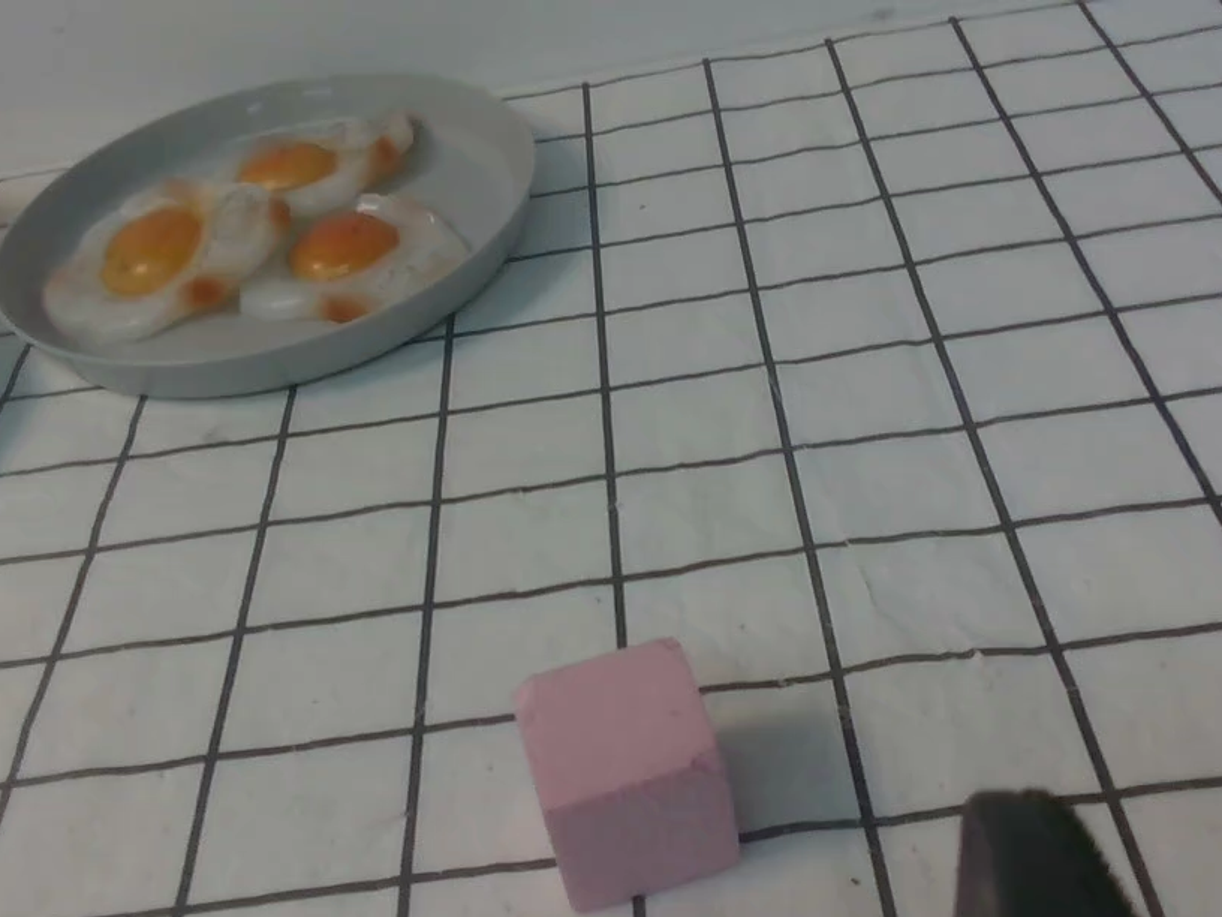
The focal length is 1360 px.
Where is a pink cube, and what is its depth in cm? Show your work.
Pixel: (625, 772)
Edge pixels: (593, 658), (663, 891)
Size in pixels = √((663 - 593)² + (891 - 658)²) = 243 px
Real size ≈ 4.8 cm
Distance = focal length · real size / size in pixels = 1360 · 4.8 / 243 = 26.9 cm
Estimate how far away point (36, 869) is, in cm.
29.9
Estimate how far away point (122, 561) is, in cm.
37.1
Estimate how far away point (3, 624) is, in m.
0.359
